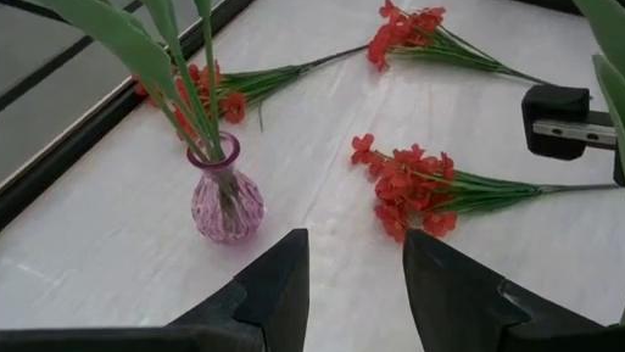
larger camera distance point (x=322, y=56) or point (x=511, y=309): point (x=322, y=56)
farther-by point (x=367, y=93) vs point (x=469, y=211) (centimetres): 11
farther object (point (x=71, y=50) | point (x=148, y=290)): point (x=71, y=50)
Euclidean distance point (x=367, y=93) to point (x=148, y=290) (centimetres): 33
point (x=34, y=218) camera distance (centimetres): 37
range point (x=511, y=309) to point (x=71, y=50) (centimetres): 213
